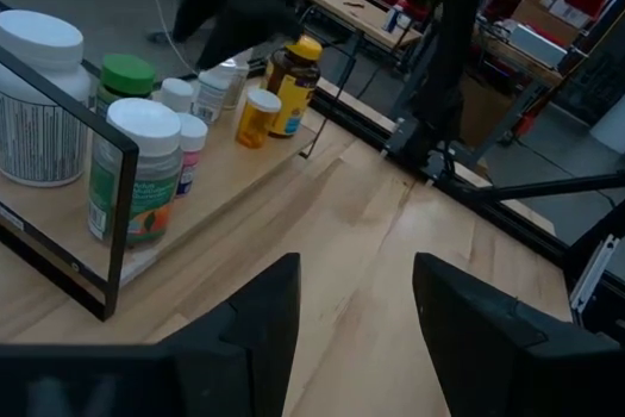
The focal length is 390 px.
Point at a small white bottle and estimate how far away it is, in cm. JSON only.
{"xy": [176, 94], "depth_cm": 42.0}
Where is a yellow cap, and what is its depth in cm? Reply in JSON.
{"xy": [312, 49], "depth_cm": 50.7}
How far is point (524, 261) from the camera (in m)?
0.713
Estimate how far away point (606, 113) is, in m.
4.729
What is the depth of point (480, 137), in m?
2.786
